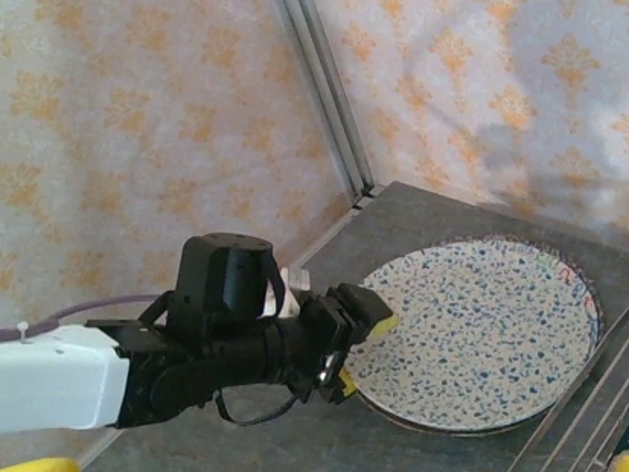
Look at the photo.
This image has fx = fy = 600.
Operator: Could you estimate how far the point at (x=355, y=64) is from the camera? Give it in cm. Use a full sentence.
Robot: Measured from the camera, the point at (x=355, y=64) is 79.4 centimeters away.
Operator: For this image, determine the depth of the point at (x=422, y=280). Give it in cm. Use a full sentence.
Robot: From the viewpoint of this photo, the point at (x=422, y=280) is 68.3 centimeters away.
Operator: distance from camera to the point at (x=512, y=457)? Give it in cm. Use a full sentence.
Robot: The point at (x=512, y=457) lies at roughly 51.9 centimeters from the camera.
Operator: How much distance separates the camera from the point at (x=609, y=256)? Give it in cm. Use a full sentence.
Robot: The point at (x=609, y=256) has a depth from the camera of 64.9 centimeters.
